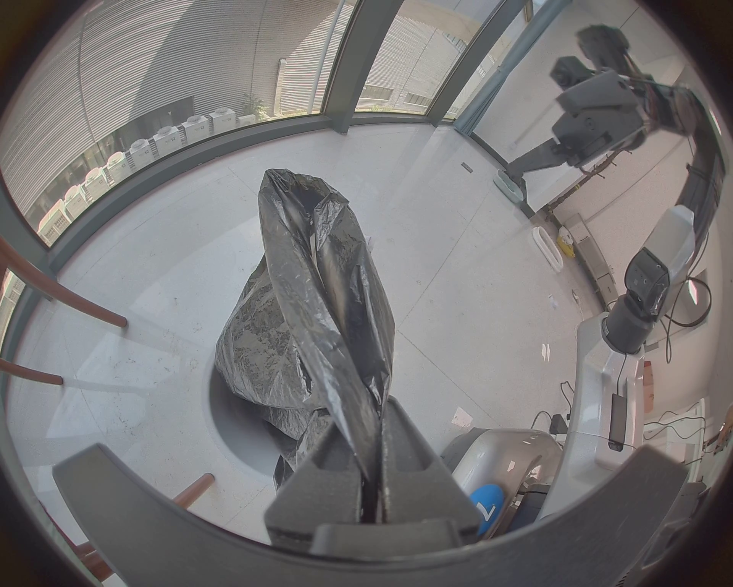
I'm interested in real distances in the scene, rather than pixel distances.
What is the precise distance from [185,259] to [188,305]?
13.6 centimetres

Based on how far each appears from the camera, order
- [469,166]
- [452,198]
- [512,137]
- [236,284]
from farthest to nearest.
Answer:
[512,137], [469,166], [452,198], [236,284]

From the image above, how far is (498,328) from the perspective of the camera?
745 mm

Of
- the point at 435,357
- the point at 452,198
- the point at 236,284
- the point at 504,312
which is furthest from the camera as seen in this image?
the point at 452,198

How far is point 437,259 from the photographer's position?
76.4 cm

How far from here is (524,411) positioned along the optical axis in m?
0.63

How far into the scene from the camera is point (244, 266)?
1.586ft

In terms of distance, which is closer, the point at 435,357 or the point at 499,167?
the point at 435,357

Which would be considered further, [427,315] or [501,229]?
[501,229]

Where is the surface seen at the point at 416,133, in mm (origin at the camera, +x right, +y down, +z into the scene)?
(429, -1348, 1369)

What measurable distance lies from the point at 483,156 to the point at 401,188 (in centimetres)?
207.6

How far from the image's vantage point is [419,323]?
614mm

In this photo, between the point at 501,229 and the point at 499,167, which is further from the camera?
the point at 499,167

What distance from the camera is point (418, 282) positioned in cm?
68.1

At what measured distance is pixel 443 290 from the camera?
709mm

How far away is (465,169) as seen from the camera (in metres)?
1.39

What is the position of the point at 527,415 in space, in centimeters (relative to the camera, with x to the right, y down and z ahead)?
(70.0, 53.0, 62.5)

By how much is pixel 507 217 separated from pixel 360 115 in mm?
1318

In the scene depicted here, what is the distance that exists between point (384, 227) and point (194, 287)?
2.111 ft

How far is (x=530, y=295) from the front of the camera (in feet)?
3.19

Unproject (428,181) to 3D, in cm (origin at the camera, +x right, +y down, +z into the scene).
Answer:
(36.3, -64.1, 102.3)

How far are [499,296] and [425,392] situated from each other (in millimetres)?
618

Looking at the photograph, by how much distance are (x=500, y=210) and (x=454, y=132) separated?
153.2 centimetres
